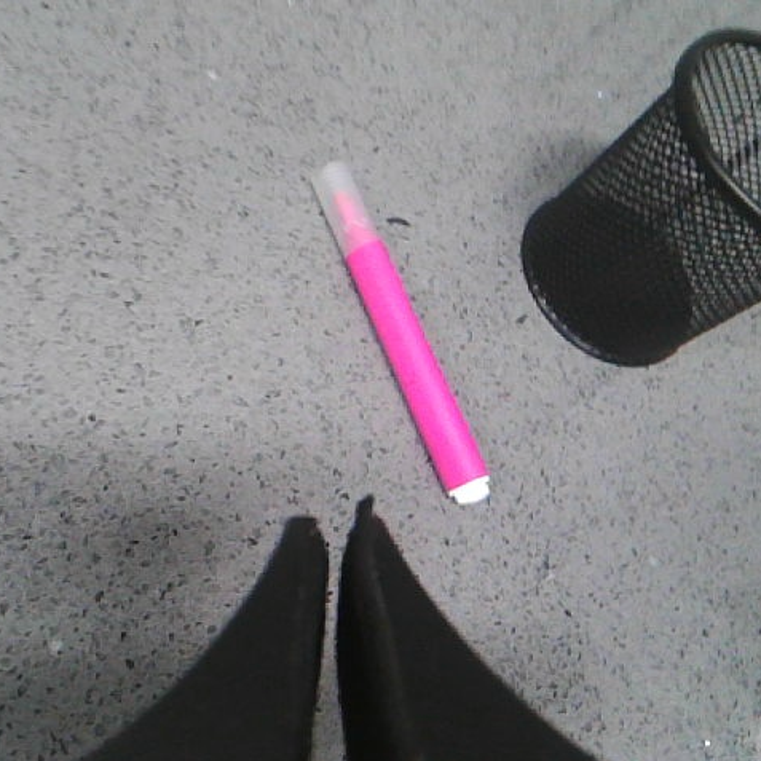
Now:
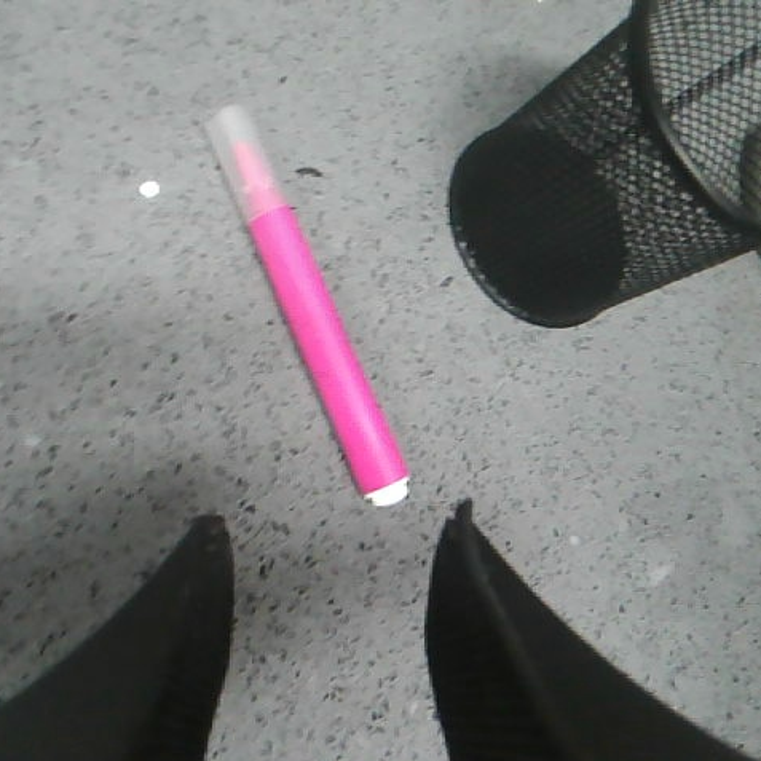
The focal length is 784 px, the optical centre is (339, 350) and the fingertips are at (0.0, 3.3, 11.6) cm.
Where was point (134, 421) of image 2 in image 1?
[246, 411]
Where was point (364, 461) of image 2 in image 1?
[448, 461]
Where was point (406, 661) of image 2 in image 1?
[489, 653]
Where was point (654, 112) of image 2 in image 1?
[705, 153]
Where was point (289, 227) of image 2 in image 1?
[382, 257]
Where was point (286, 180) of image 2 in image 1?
[378, 226]
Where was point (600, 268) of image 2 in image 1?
[667, 311]
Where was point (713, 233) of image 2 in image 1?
out of view
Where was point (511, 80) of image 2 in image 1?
[576, 157]
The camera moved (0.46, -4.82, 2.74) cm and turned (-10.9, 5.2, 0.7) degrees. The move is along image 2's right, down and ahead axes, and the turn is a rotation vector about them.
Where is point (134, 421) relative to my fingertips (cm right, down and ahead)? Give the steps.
Match in image 1: (246, 411)
Lens distortion: small
Without the rotation = (246, 411) rotated by (10.9, -5.2, -0.7) degrees = (172, 263)
Parallax in y = 263 − 421 = -158 px
Pixels from centre = 263 − 350 = -87 px
Depth = (focal length × move down − pixels from centre × move ahead) ÷ parallax = (784 × (-4.82) − (-87) × 2.74) ÷ (-158) = (-3778.88 − (-238.38)) ÷ (-158) = -3540.5 ÷ (-158) = 22.4 cm
Right of the camera = (x − centre x) × depth ÷ focal length = (134 − 339) × 22.4 ÷ 784 = -5.9 cm
Down from the camera = (y − centre y) × depth ÷ focal length = (421 − 350) × 22.4 ÷ 784 = 2.0 cm
Offset = (right, down, depth) − fingertips = (-5.9, 2.0, 22.4) − (0.0, 3.3, 11.6) = (-5.9, -1.3, 10.8) cm
Between the fingers? no
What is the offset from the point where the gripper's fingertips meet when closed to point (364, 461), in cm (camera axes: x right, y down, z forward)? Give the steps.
Match in image 1: (448, 461)
Lens distortion: small
Without the rotation = (448, 461) rotated by (10.9, -5.2, -0.7) degrees = (376, 310)
Parallax in y = 310 − 461 = -151 px
Pixels from centre = 310 − 350 = -40 px
Depth = (focal length × move down − pixels from centre × move ahead) ÷ parallax = (784 × (-4.82) − (-40) × 2.74) ÷ (-151) = (-3778.88 − (-109.6)) ÷ (-151) = -3669.28 ÷ (-151) = 24.3 cm
Right of the camera = (x − centre x) × depth ÷ focal length = (364 − 339) × 24.3 ÷ 784 = 0.8 cm
Down from the camera = (y − centre y) × depth ÷ focal length = (461 − 350) × 24.3 ÷ 784 = 3.4 cm
Offset = (right, down, depth) − fingertips = (0.8, 3.4, 24.3) − (0.0, 3.3, 11.6) = (0.8, 0.1, 12.7) cm
Between the fingers? no
